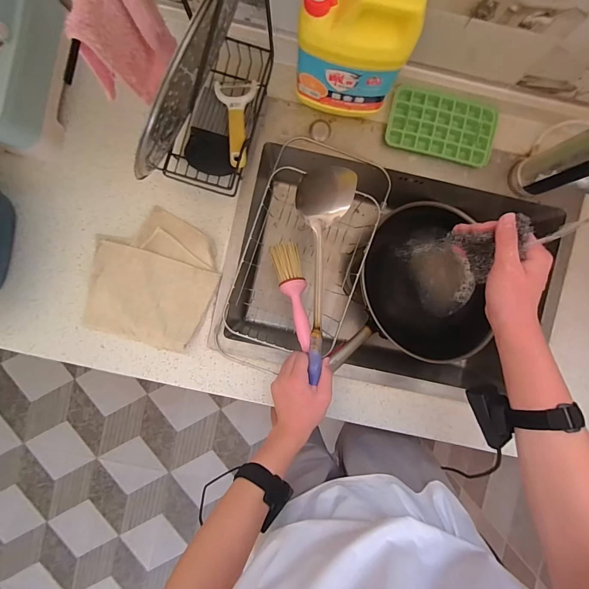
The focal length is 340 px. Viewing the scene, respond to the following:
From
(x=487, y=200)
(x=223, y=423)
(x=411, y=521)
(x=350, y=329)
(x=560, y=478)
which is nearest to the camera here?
(x=560, y=478)

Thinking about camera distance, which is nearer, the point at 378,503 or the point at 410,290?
the point at 378,503

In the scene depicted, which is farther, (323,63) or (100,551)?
(100,551)

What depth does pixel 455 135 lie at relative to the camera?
1.904ft

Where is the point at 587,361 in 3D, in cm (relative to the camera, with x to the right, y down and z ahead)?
(52.8, 12.0, 61.8)

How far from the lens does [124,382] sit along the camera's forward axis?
4.521 feet

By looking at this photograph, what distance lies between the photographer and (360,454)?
2.021ft

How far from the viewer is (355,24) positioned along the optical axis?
403 millimetres

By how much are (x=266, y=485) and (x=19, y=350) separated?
480 mm

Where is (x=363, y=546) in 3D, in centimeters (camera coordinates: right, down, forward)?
(6.8, 25.0, 34.1)

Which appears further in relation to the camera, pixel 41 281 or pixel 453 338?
pixel 453 338

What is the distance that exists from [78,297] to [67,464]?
4.005 ft

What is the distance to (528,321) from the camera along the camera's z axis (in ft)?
1.230

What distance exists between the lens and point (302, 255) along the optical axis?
67.9cm

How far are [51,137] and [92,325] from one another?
32.2 centimetres

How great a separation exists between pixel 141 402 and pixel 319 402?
1.133 metres

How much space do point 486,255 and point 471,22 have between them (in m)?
0.305

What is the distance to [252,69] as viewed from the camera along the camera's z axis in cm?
56.2

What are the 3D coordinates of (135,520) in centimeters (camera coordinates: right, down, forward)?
(-66.6, 94.7, 143.9)

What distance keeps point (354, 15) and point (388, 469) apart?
0.648 metres

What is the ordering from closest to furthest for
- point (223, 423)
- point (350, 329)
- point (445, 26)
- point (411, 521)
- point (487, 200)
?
point (411, 521), point (445, 26), point (350, 329), point (487, 200), point (223, 423)

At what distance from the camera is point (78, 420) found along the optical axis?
55.20 inches

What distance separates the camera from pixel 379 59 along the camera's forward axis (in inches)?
17.03
